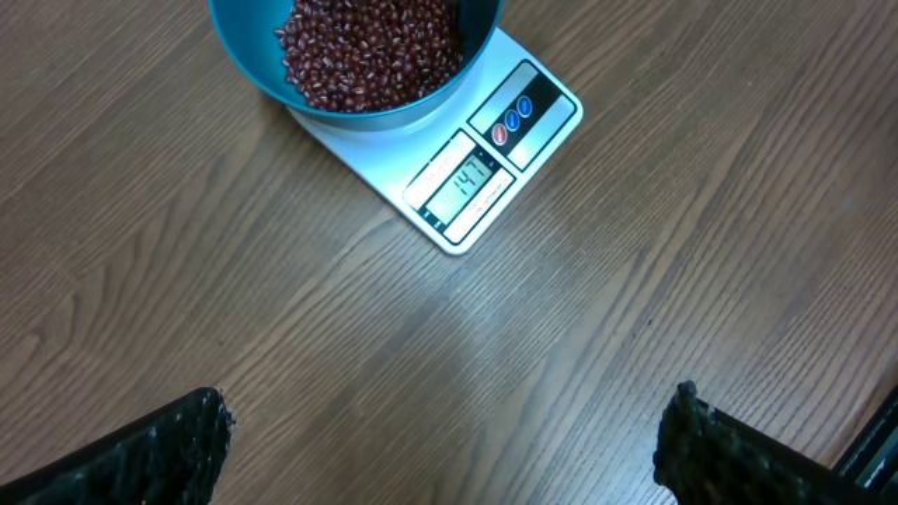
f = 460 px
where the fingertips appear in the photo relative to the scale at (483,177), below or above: Below.
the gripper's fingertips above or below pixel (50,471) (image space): Above.
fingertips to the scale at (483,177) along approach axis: 25.0 centimeters.
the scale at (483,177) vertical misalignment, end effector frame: Down 2.3 centimeters.
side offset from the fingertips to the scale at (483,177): Right 2.4 centimeters.
